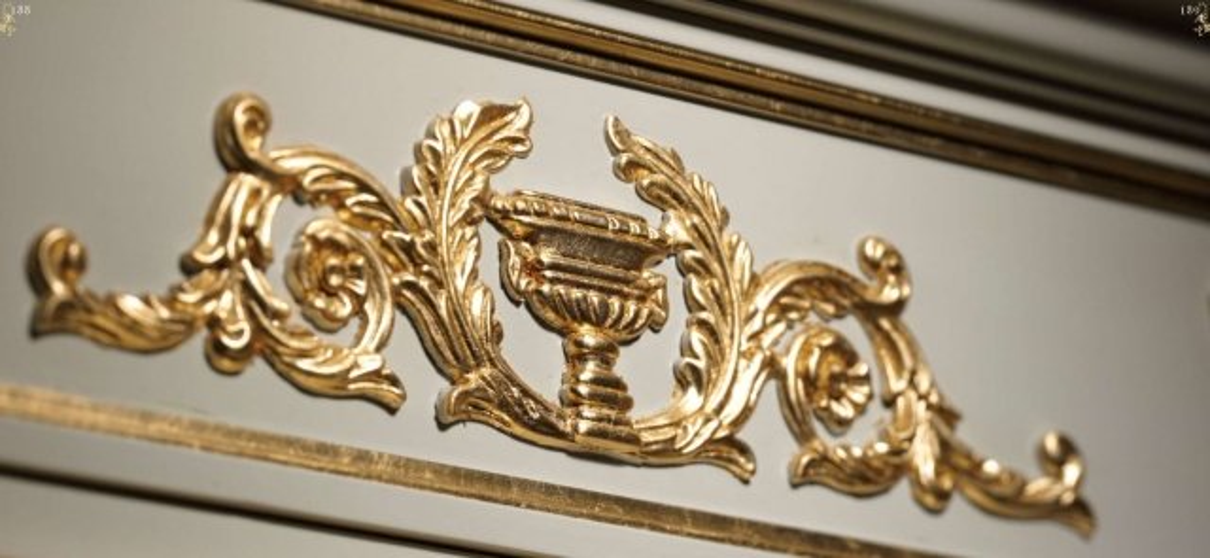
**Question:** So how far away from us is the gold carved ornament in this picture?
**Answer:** 74.6 cm

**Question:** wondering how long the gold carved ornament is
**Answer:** 28.5 cm

